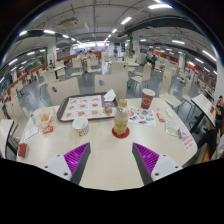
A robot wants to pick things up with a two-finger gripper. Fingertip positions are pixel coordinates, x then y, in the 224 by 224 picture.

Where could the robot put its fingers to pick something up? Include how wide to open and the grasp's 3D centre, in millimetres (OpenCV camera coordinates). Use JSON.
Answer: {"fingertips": [[112, 108], [130, 105]], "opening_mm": 77, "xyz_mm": [36, -19, 349]}

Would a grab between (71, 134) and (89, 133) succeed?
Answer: No

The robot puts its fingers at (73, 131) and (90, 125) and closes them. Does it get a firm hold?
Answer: Yes

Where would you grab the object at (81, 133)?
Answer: [[73, 130], [89, 124]]

